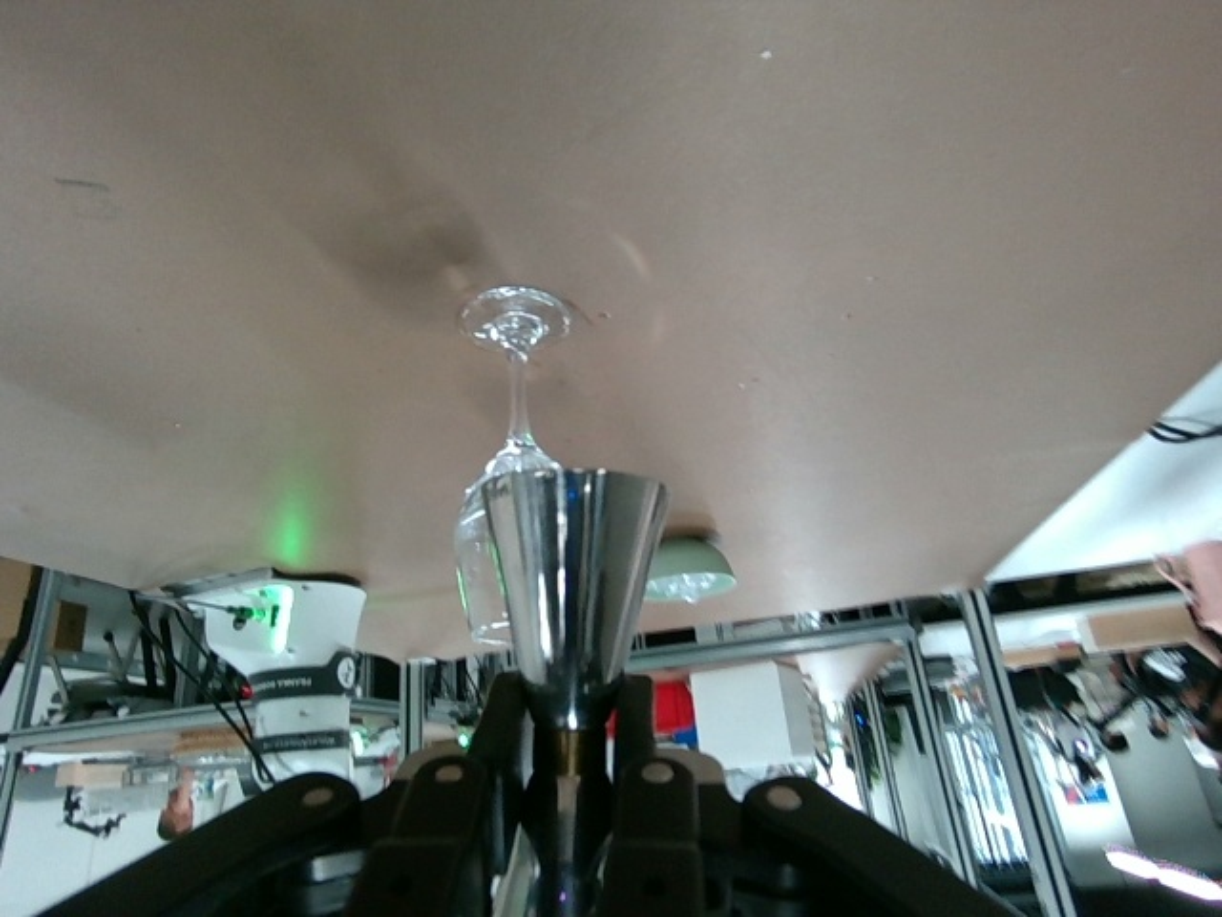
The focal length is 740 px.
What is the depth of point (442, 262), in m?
0.41
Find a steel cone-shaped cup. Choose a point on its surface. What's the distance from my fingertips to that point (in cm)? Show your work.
Where the fingertips would meet: at (570, 746), depth ≈ 16.4 cm
Steel cone-shaped cup: at (575, 533), depth ≈ 13.7 cm
Forward = object depth − fingertip depth = 13.7 − 16.4 = -2.7 cm
Right of the fingertips ≈ 0.3 cm
Down from the fingertips ≈ -5.0 cm
Total distance = √(forward² + right² + down²) = √((-2.7)² + 0.3² + (-5.0)²) = 5.7 cm
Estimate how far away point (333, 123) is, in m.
0.32
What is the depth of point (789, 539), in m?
1.00
